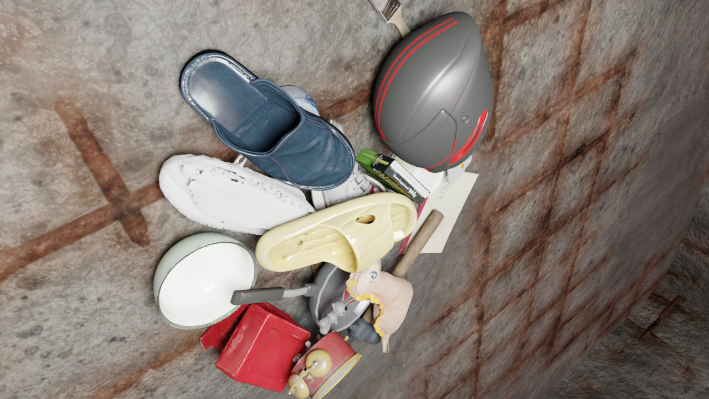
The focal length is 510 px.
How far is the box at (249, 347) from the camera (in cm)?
89.8
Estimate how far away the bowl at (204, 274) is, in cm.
75.5
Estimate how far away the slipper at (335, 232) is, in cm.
76.4
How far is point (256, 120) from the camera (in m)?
0.615
